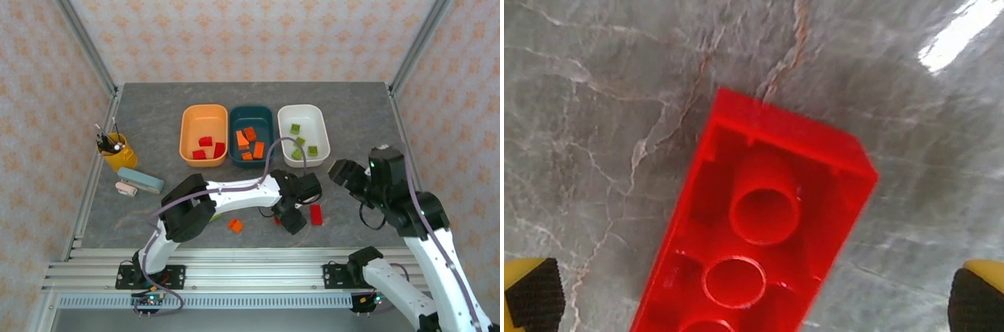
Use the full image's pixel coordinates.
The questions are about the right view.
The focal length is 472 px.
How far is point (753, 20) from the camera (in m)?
0.097
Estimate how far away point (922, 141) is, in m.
0.105
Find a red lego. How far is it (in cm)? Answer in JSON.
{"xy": [749, 266], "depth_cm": 9.3}
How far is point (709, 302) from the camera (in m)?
0.095
